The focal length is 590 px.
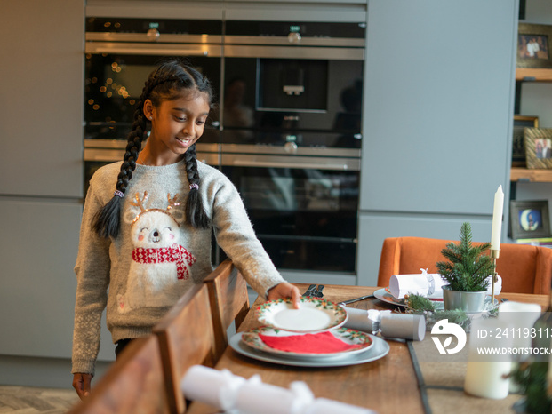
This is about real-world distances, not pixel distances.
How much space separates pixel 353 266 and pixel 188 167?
4.37ft

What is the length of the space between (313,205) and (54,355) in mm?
1353

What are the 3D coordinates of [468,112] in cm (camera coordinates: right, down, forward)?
(80, -39, 247)

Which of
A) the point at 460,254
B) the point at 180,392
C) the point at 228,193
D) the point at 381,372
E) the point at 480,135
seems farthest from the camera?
the point at 480,135

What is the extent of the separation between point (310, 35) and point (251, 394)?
6.97 ft

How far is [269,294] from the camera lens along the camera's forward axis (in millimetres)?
1167

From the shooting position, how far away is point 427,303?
1.22 meters

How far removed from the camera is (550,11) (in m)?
2.76

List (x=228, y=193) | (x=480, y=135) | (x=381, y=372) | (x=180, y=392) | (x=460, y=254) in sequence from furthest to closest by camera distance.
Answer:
(x=480, y=135) → (x=228, y=193) → (x=460, y=254) → (x=381, y=372) → (x=180, y=392)

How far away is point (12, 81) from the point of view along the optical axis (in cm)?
263

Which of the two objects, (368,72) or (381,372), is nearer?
(381,372)

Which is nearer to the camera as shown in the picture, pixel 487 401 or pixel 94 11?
pixel 487 401

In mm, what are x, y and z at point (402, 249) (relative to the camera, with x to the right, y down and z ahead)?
(400, 134, 1881)

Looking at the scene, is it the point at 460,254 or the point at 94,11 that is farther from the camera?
the point at 94,11

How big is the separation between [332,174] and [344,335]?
1.58m

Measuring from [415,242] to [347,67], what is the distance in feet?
3.19

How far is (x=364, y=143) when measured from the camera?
2.52 meters

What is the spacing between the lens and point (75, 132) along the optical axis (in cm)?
262

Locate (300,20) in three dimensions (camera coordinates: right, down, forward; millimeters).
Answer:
(105, -789, 2514)

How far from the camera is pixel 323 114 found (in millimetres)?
2546

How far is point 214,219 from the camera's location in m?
1.41

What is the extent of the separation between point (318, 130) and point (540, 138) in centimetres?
102

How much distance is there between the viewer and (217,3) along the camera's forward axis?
8.32ft
